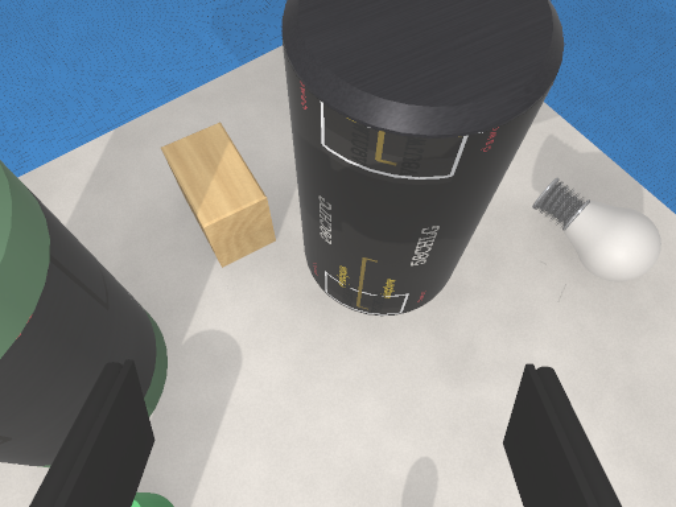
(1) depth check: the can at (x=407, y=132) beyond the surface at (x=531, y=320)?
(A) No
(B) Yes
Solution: A
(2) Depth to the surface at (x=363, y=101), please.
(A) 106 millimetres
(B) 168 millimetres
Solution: A
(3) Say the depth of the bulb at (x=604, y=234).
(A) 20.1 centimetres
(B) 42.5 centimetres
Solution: A
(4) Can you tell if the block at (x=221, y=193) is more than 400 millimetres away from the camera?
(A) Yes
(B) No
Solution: B
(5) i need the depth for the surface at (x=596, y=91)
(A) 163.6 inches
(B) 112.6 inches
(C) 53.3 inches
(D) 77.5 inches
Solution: C
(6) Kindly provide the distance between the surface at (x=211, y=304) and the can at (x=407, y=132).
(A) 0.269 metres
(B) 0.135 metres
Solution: B
